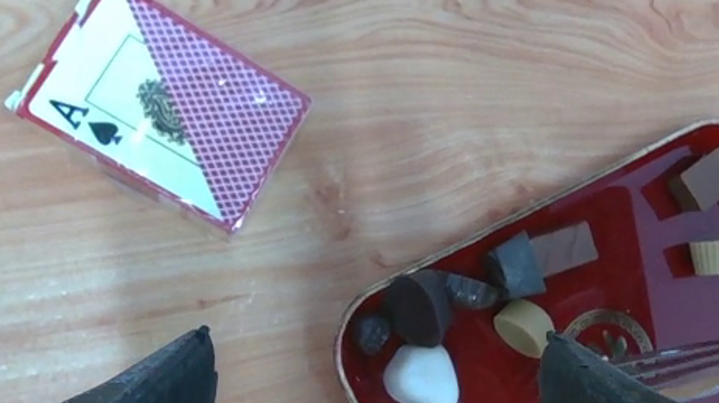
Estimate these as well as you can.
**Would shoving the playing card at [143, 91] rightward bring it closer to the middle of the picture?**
yes

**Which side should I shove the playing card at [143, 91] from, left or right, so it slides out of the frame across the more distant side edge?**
left

